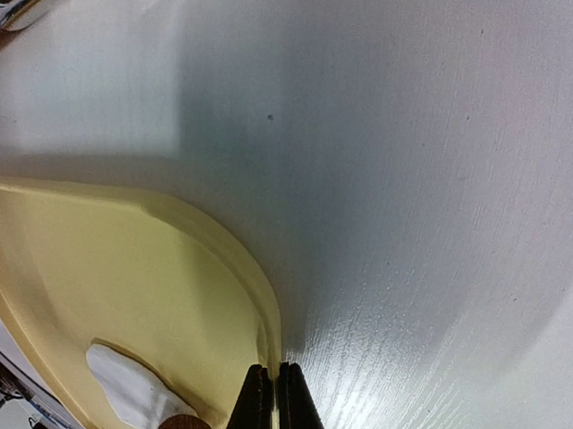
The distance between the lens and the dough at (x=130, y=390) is 14.1 cm.
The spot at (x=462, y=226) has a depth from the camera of 6.4 cm.
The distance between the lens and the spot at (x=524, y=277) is 6.5 cm.
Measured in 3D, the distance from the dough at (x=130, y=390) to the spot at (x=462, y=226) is 17.3 cm.
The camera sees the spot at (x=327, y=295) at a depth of 8.3 cm.
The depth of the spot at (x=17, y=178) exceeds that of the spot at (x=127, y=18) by 3.9 cm.
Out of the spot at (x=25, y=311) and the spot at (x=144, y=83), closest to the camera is the spot at (x=144, y=83).
